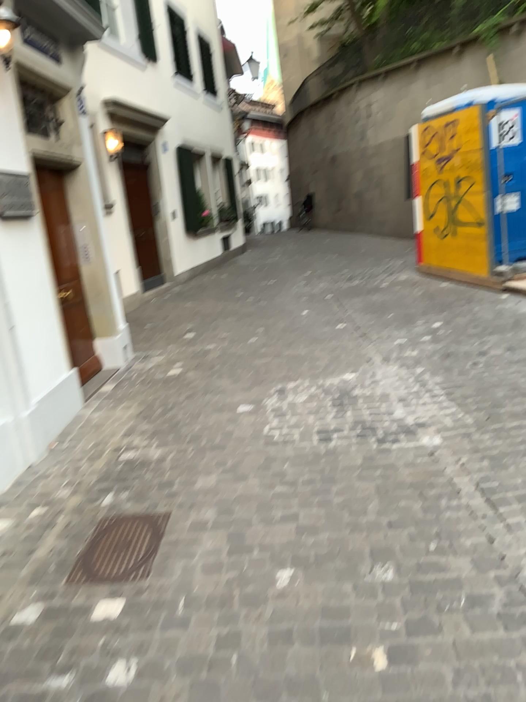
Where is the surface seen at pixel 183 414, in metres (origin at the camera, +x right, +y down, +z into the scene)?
(-0.58, 0.47, 4.19)

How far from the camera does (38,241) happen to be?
3.96 meters

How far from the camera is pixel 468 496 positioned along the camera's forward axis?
110 inches

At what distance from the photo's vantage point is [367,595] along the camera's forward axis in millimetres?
2178

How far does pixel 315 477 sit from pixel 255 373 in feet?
6.41

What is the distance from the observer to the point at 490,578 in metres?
2.22

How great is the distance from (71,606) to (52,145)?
3664 millimetres

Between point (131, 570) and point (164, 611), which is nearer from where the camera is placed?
point (164, 611)

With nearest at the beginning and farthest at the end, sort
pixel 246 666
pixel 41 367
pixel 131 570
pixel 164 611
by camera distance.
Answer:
pixel 246 666 < pixel 164 611 < pixel 131 570 < pixel 41 367

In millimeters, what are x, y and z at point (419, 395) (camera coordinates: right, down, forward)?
(1111, 329, 4184)

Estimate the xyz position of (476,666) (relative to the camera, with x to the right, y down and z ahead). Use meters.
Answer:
(0.66, 0.99, 1.82)

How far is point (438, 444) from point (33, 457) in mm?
2467

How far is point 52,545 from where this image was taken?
2721 mm

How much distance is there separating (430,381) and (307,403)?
0.99 meters

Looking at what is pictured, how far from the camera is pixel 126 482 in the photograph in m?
3.25

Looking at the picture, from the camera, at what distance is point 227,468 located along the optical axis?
3.30 meters

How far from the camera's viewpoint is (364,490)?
2.92 m

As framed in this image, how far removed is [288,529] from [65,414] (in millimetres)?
2230

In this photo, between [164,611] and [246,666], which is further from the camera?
[164,611]

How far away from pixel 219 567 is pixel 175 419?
178 centimetres

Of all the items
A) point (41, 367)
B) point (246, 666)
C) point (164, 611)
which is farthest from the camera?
point (41, 367)

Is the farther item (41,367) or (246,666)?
(41,367)

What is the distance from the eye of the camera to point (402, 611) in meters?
2.08
